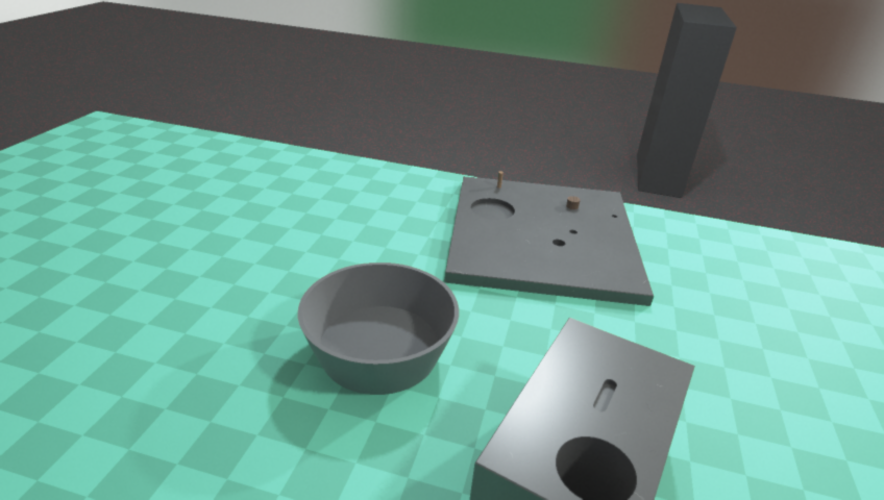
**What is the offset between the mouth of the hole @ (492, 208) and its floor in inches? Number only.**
0.2

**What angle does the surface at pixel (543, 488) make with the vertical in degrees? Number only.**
90

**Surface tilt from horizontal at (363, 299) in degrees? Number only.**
72

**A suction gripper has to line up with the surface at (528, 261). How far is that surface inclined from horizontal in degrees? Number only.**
0

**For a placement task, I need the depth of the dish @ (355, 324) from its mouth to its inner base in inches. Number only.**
1.1

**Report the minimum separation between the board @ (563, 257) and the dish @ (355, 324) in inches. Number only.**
1.7

